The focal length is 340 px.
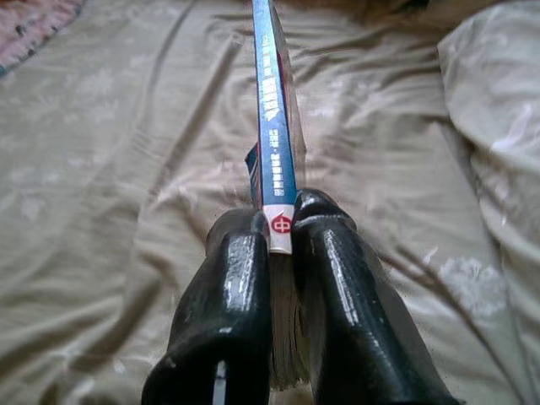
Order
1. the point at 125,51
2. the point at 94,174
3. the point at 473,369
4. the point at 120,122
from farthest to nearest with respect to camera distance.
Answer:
the point at 125,51 → the point at 120,122 → the point at 94,174 → the point at 473,369

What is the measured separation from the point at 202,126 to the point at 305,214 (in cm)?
47.8

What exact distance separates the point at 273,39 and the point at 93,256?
347mm

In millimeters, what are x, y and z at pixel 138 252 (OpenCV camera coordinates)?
(-144, 59, 377)

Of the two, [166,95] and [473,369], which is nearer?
[473,369]

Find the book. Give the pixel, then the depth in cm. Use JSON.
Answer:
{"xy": [272, 110], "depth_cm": 11.9}

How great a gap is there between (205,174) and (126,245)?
0.134 m

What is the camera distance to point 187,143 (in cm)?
50.6

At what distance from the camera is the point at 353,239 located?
68 mm

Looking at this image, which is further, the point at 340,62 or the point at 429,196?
the point at 340,62

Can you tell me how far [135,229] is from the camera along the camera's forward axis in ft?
1.330

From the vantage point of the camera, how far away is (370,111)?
510mm

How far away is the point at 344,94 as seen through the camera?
54.4 centimetres

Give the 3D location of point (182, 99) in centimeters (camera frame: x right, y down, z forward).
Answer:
(-14.7, -17.6, 58.5)

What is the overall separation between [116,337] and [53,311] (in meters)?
0.084

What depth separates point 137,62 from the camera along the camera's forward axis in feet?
2.264

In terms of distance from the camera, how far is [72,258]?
1.287ft

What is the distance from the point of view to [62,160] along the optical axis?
517mm
